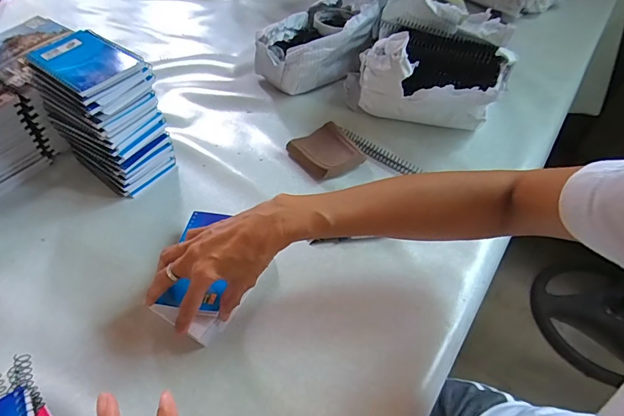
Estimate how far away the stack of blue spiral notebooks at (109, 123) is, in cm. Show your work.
Endpoints: (73, 32), (146, 187)
Physical span ≈ 23.5 cm
Span in the image = √((146 − 73)² + (187 − 32)²) = 171 px
Focal length ≈ 390 px
Distance = focal length × physical span / span in the image = 390 × 23.5 / 171 = 53.6 cm
